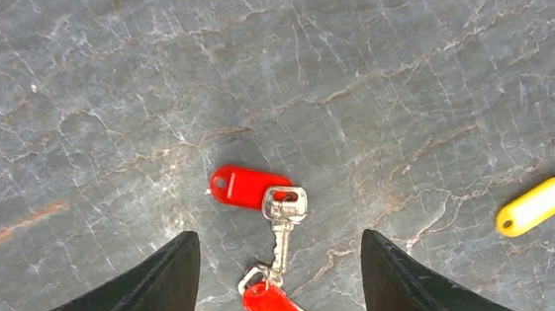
> How far across, left or right, is the yellow key located at (547, 199) from the jaws? No need to be exact. Don't use digits.
Six inches to the right.
> is the red key located at (241, 185) on the gripper's right side
(yes/no)
No.
> Forward distance along the gripper's pointing direction, fingertips to the red key located at (241, 185)? No need to be exact. Don't use digits.
Three inches.
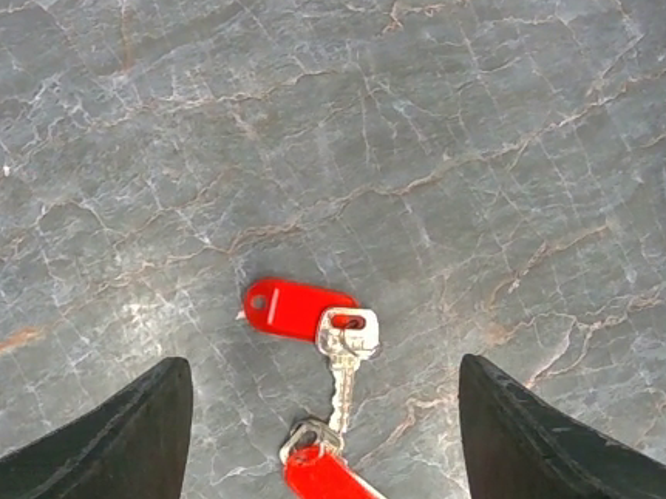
> is the red key located at (286, 305) on the gripper's right side
(yes/no)
No.
> Forward distance along the gripper's pointing direction, fingertips to the red key located at (286, 305)? No need to be exact. Don't use digits.
Three inches.
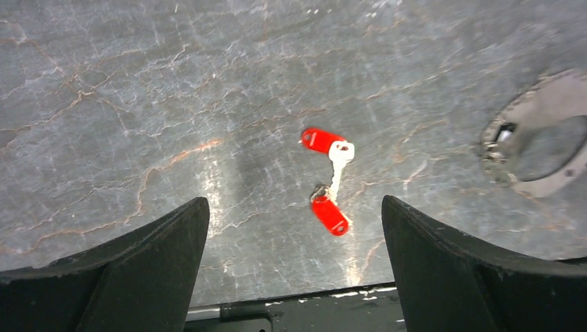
> is the red key located at (327, 211) on the gripper's right side
(yes/no)
Yes.
> Forward distance along the gripper's pointing direction, fingertips to the red key located at (327, 211)? No need to be exact. Don't use digits.
Three inches.
